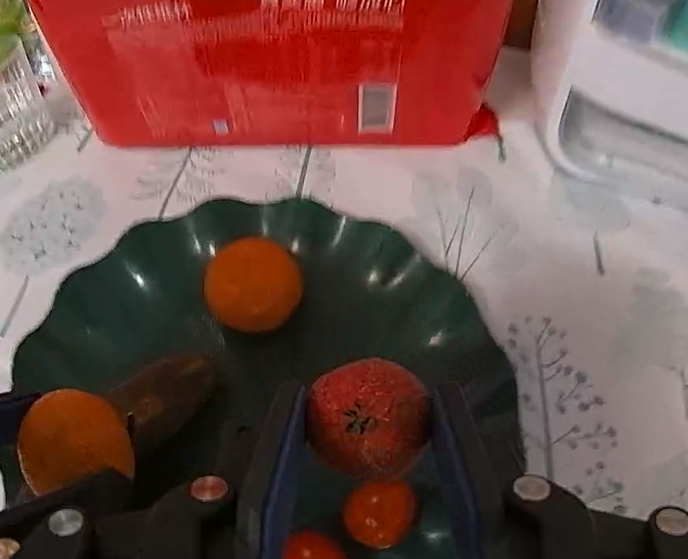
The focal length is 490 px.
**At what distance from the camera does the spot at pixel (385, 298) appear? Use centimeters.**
23.4 centimeters

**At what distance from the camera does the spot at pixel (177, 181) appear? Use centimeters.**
30.1 centimeters

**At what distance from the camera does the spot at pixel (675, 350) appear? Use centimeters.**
22.7 centimeters

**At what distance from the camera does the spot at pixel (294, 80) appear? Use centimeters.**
26.2 centimeters

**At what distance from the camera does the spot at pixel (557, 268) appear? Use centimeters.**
25.9 centimeters

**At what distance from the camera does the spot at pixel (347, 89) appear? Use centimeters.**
26.8 centimeters

